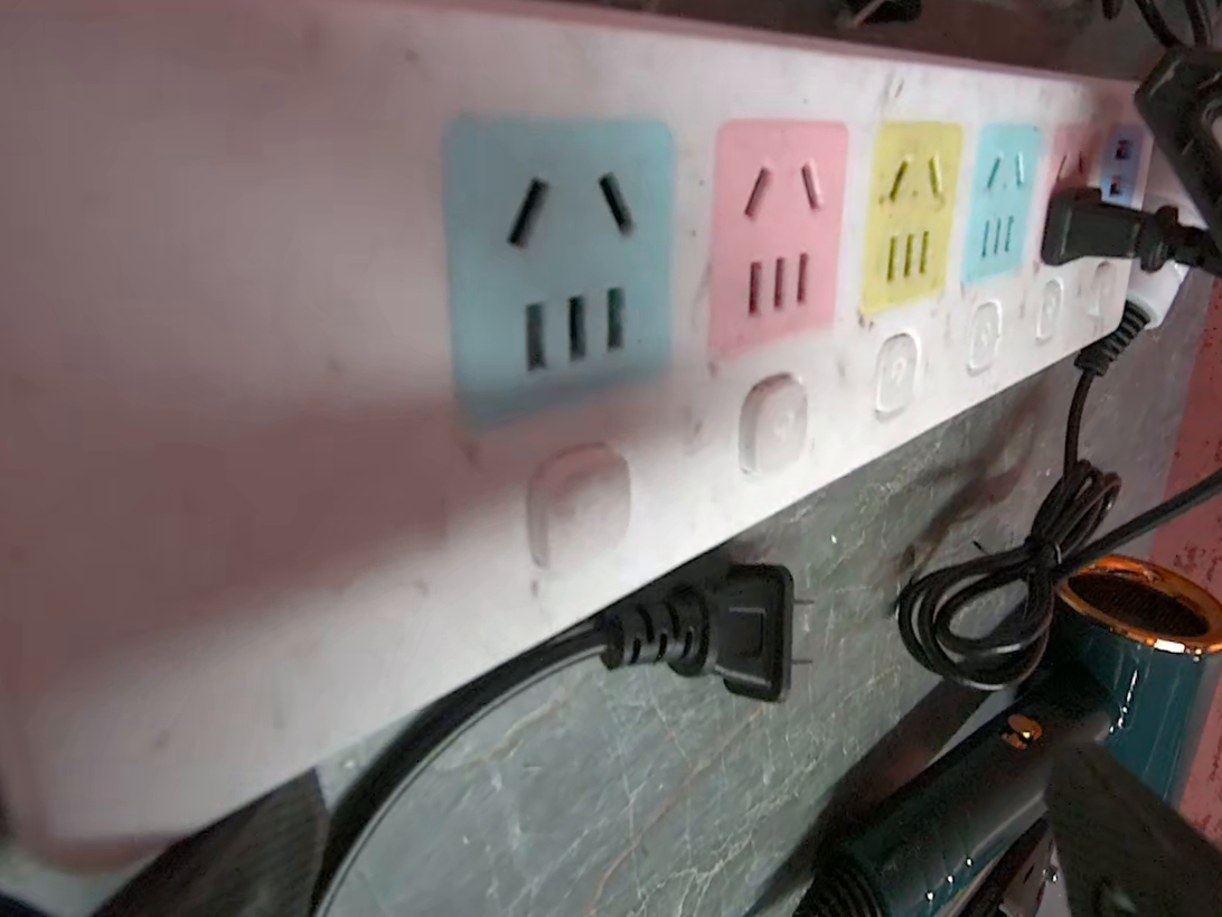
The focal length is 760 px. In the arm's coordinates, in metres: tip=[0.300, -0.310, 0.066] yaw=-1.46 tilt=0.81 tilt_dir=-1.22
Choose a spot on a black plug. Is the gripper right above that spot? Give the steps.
Black plug: pixel (710, 625)
Where the gripper would land: (465, 603)
Error right in the image ~ 0.048 m
Error up in the image ~ -0.021 m
Image right, in the arm's axes = (cos(yaw), sin(yaw)) = (cos(-1.46), sin(-1.46)) = (0.111, -0.994)
Image up, in the arm's axes = (-sin(yaw), cos(yaw)) = (0.994, 0.111)
Move = error right * image right + error up * image up = 0.048 * (0.111, -0.994) + (-0.021) * (0.994, 0.111) = (-0.016, -0.050) m
New position = tip + move = (0.300, -0.310) + (-0.016, -0.050) = (0.284, -0.360) m
Length of the move = sqrt((-0.016)**2 + (-0.050)**2) = 0.052 m
Lined up (within 0.02 m)? 0.052 >= 0.02, so no
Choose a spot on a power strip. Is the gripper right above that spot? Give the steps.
Power strip: pixel (374, 302)
Where the gripper would land: (465, 603)
Error right in the image ~ -0.023 m
Error up in the image ~ 0.059 m
Image right, in the arm's axes = (cos(yaw), sin(yaw)) = (cos(-1.46), sin(-1.46)) = (0.111, -0.994)
Image up, in the arm's axes = (-sin(yaw), cos(yaw)) = (0.994, 0.111)
Move = error right * image right + error up * image up = -0.023 * (0.111, -0.994) + 0.059 * (0.994, 0.111) = (0.056, 0.029) m
New position = tip + move = (0.300, -0.310) + (0.056, 0.029) = (0.356, -0.281) m
Length of the move = sqrt(0.056**2 + 0.029**2) = 0.063 m
Lined up (within 0.02 m)? 0.063 >= 0.02, so no
